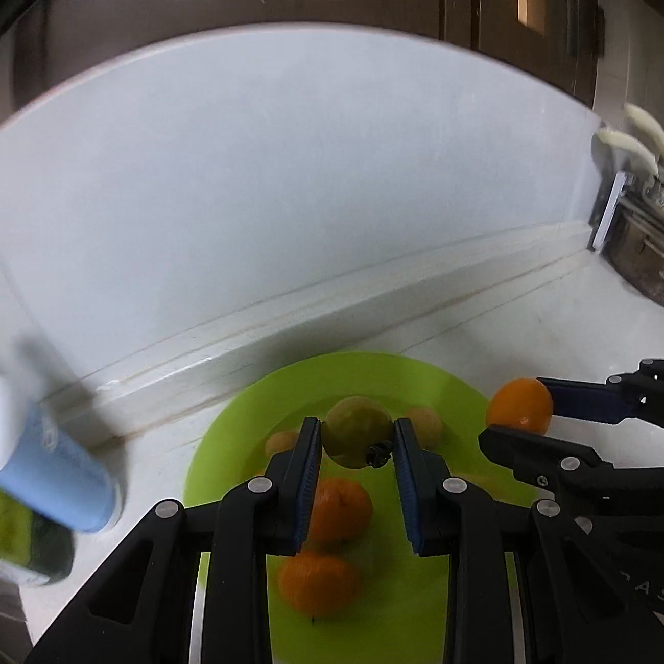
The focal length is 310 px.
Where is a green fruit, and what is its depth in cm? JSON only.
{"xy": [355, 423], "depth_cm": 10.9}
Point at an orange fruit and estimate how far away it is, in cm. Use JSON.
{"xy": [523, 404], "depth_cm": 12.4}
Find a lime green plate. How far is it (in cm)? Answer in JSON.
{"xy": [267, 406], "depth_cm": 21.3}
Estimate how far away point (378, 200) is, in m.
0.213
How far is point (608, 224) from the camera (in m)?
0.382
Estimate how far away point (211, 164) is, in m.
0.139
